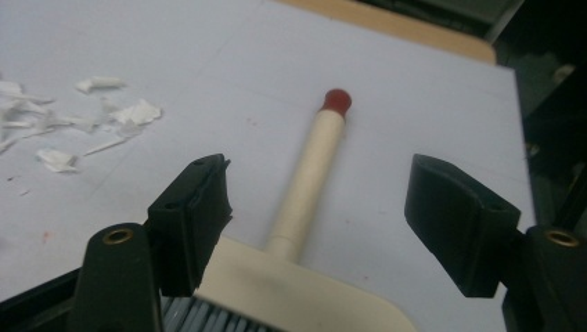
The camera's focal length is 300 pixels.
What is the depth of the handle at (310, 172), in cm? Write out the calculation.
Actual size ≈ 2.1 cm
Opposite edges: (296, 168), (325, 178)
Size in pixels = √((325 - 296)² + (178 - 168)²) = 31 px
Depth = focal length × actual size / size in pixels = 300 × 2.1 / 31 = 20.3 cm
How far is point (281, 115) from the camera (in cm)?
24.3
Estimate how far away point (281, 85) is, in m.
0.264
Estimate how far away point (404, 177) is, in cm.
22.4
